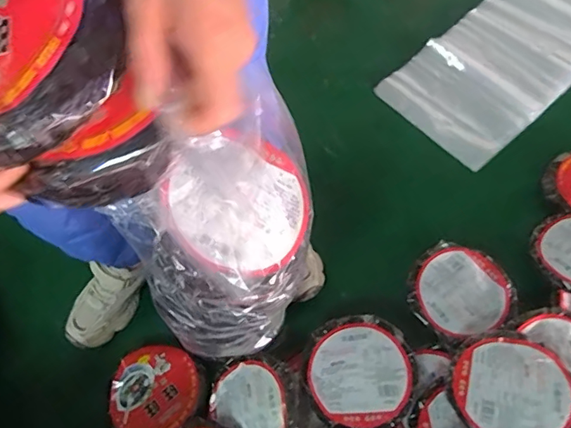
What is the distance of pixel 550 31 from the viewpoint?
1149 millimetres

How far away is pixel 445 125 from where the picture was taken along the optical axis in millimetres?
1053

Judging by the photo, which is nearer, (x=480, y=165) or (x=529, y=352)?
(x=529, y=352)

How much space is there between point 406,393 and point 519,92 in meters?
0.724

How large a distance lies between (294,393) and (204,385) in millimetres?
160

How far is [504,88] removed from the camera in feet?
3.516

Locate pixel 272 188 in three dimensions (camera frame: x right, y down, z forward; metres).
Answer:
(-0.012, -0.027, 0.496)

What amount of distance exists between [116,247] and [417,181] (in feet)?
1.960

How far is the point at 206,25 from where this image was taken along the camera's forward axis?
229 mm

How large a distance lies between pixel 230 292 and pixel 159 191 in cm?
11.4

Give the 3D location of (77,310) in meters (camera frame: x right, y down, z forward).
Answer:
(-0.355, 0.164, 0.856)

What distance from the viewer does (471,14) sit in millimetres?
1189

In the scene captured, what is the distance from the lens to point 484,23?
46.37 inches

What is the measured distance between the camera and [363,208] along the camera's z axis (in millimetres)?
967

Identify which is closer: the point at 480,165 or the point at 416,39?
the point at 480,165

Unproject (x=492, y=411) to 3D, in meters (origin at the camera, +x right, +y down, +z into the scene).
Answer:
(0.281, 0.267, 0.668)

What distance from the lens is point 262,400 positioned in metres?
0.744

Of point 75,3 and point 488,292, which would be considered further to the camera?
point 488,292

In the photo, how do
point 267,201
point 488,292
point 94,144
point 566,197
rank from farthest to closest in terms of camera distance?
point 566,197 > point 488,292 > point 267,201 > point 94,144

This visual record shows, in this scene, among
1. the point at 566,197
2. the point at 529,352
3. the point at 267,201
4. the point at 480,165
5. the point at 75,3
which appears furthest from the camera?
the point at 480,165

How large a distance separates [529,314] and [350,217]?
352mm

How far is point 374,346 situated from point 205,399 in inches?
11.18

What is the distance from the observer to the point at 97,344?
0.858 meters
